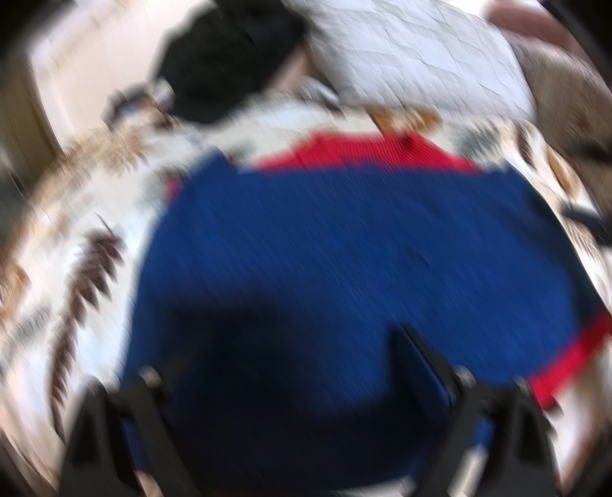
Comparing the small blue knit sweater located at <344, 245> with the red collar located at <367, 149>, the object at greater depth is the red collar.
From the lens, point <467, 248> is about 5 inches away.
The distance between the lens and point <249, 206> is 6 inches.
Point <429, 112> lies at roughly 11 inches from the camera.
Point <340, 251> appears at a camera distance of 5 inches.
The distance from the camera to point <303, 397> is 4 inches.
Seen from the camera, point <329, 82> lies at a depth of 13 inches.
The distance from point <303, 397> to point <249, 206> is 5 inches.
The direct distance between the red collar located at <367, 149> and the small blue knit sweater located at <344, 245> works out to 6 inches.
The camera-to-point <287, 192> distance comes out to 7 inches.
